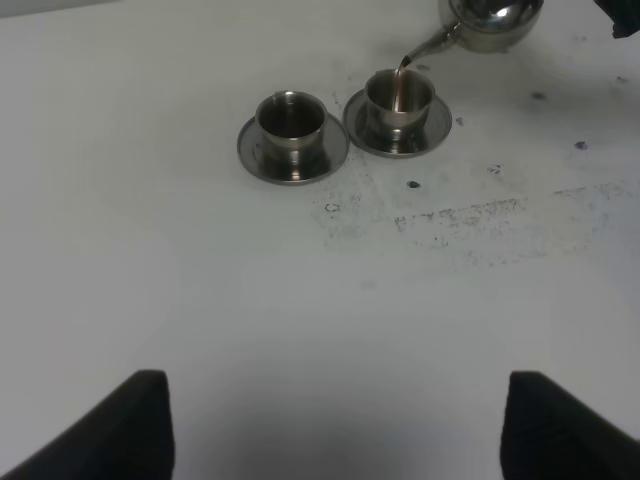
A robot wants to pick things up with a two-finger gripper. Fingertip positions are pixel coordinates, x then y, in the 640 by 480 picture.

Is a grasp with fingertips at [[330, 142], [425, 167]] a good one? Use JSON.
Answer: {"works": false, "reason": "misses"}

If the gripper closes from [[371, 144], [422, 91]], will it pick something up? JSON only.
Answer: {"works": true}

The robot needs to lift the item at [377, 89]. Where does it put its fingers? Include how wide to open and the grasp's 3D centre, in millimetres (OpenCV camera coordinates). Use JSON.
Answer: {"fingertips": [[346, 115], [437, 140]], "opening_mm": 84, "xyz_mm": [64, -79, 432]}

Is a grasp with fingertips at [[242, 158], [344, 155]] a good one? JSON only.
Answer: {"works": true}

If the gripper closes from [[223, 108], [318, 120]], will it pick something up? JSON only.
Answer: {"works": false, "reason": "finger_hits_object"}

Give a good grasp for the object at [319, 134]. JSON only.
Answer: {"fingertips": [[245, 120], [343, 130]]}

